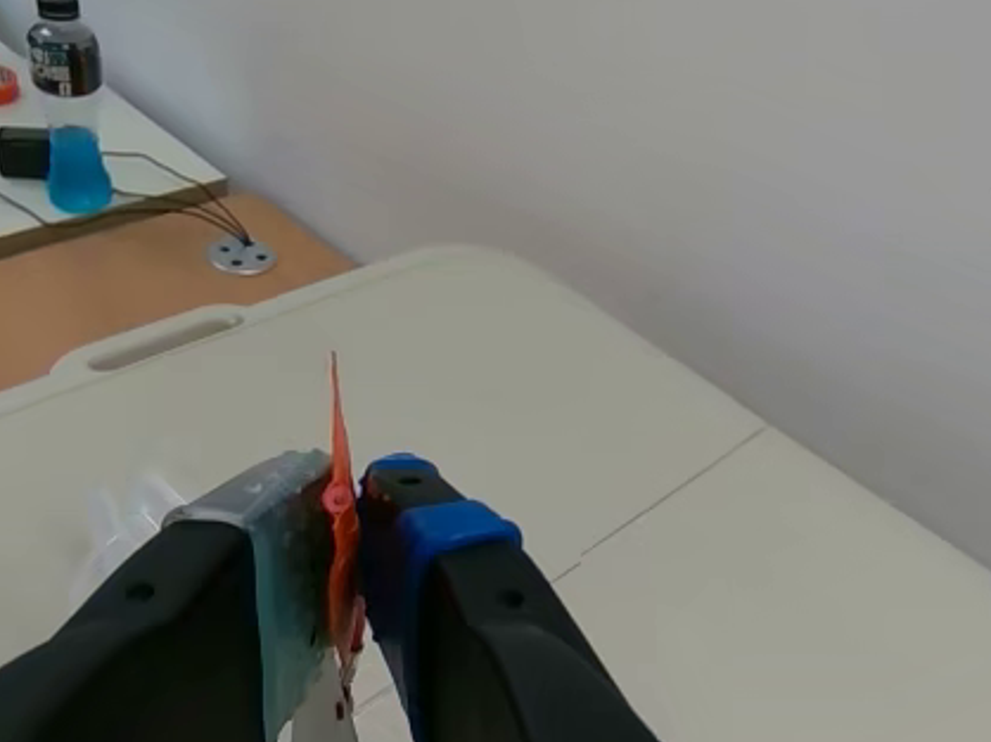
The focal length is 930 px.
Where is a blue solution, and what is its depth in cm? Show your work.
Pixel: (79, 188)
Edges: (79, 126), (79, 212)
Span in pixels = 212 − 126 = 86 px
Physical span ≈ 9.2 cm
Distance = focal length × physical span / span in pixels = 930 × 9.2 / 86 = 99.5 cm
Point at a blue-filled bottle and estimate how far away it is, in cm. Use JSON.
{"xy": [62, 46], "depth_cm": 91.9}
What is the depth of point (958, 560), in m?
0.536
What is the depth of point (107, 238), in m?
1.034
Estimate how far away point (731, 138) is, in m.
0.681
